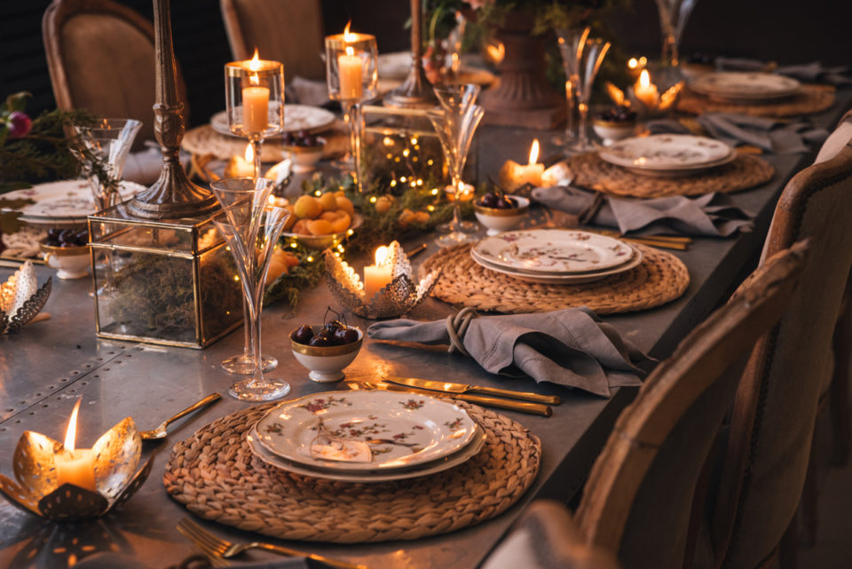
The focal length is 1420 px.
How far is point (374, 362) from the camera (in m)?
1.71
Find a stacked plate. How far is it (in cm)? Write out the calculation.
Position in the image: (365, 427)
Edge pixels: (248, 436), (484, 436)
Span in pixels = 484 - 248 = 236 px
Real span ≈ 24.2 cm
Depth = focal length * real span / span in pixels = 1420 * 24.2 / 236 = 145.6 cm
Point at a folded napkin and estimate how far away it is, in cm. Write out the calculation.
Position in the image: (534, 347)
Edge pixels: (372, 326), (649, 363)
Span in pixels = sqrt((649 - 372)^2 + (363 - 326)^2) = 279 px
Real span ≈ 32.8 cm
Depth = focal length * real span / span in pixels = 1420 * 32.8 / 279 = 166.9 cm
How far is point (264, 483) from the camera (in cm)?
140.4
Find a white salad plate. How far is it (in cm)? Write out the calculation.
Position in the image: (370, 475)
Edge pixels: (260, 459), (475, 455)
Span in pixels = sqrt((475 - 260)^2 + (459 - 455)^2) = 215 px
Real span ≈ 21.2 cm
Depth = focal length * real span / span in pixels = 1420 * 21.2 / 215 = 140.0 cm
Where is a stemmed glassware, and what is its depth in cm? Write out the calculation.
Position in the image: (252, 271)
Edge pixels: (248, 178), (259, 400)
Span in pixels = sqrt((259 - 248)^2 + (400 - 178)^2) = 222 px
Real span ≈ 24.9 cm
Depth = focal length * real span / span in pixels = 1420 * 24.9 / 222 = 159.3 cm
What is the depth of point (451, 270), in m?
2.00
